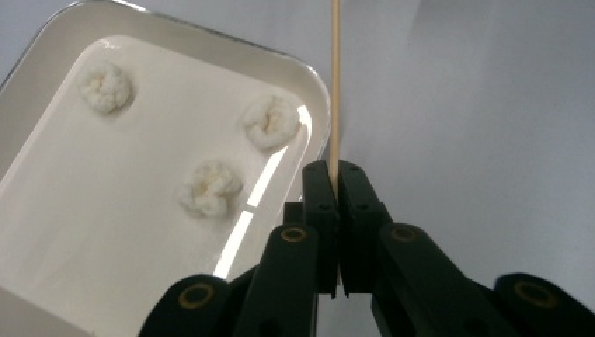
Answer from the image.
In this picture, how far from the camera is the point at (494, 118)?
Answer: Estimated at 139 mm.
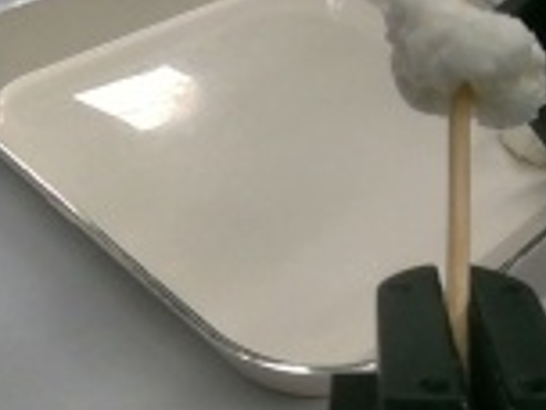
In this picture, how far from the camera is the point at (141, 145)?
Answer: Estimated at 215 mm.
